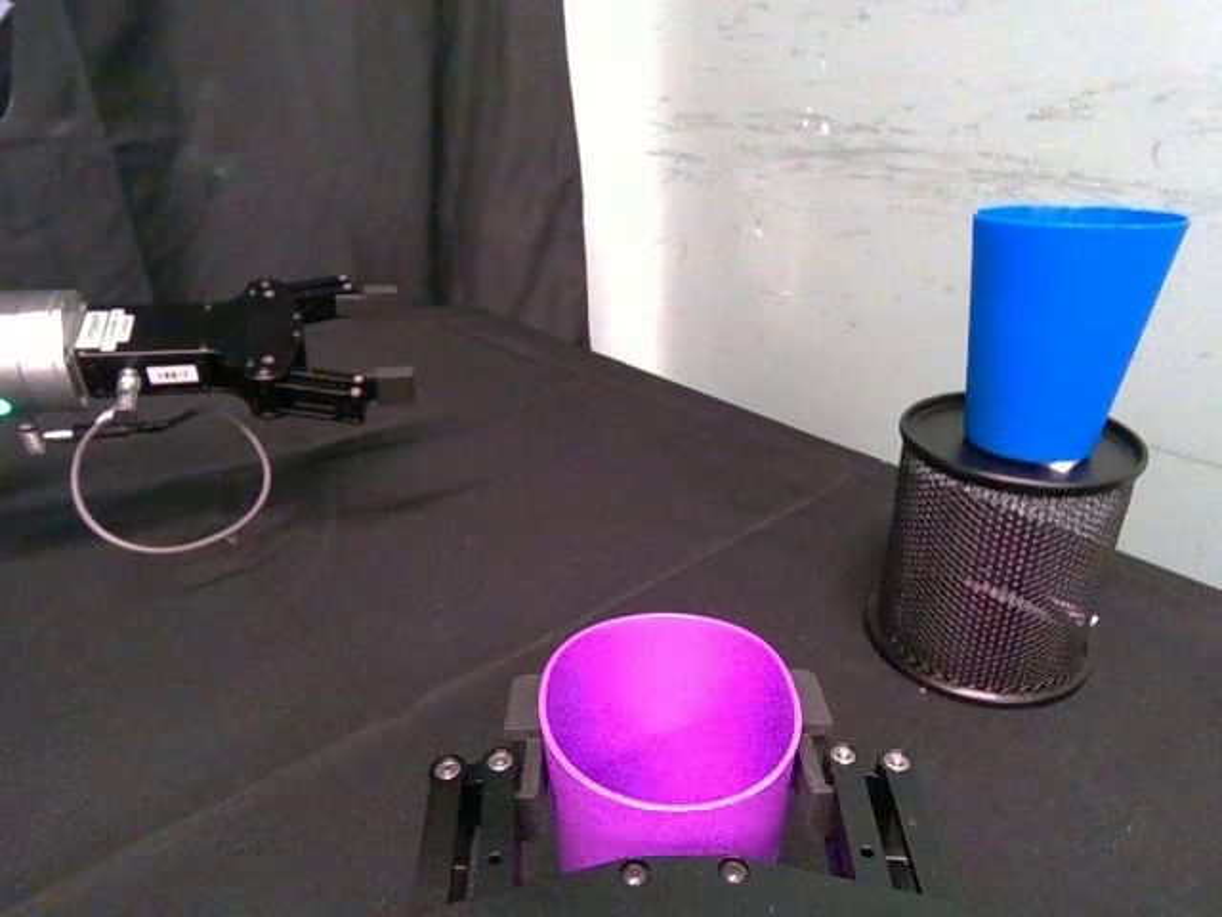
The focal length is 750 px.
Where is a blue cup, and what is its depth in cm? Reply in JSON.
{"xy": [1066, 327], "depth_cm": 23.8}
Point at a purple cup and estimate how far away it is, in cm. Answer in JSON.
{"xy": [667, 734], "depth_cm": 17.5}
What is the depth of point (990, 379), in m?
0.263
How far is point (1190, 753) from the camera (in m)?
0.264
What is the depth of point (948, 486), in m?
0.266
